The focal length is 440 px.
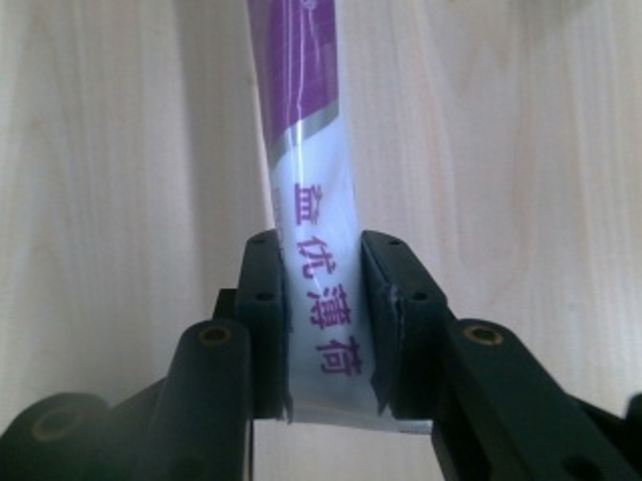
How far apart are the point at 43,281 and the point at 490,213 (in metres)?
0.176

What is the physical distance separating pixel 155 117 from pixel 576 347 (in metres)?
0.197

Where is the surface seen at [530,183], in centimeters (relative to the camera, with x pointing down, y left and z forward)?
(-2.4, -8.9, 19.4)

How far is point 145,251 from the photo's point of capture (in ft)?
0.510

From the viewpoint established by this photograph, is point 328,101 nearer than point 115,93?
Yes

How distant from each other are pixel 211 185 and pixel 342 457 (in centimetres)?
11.6

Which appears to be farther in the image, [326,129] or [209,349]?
[326,129]

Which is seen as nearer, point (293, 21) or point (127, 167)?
point (293, 21)

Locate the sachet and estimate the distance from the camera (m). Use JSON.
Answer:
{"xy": [315, 291], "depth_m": 0.090}

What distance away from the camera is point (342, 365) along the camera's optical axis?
0.088 m

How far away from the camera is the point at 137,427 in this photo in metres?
0.058

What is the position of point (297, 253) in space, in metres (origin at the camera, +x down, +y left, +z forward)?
(0.003, 0.005, 0.091)

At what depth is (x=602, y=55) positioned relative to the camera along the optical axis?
208 millimetres

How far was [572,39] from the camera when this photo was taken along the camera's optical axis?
8.07 inches

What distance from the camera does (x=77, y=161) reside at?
152 mm

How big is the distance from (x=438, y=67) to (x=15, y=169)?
17.1 centimetres

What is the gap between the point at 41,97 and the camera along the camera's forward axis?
15.1 centimetres

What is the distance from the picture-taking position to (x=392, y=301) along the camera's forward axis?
0.266 ft
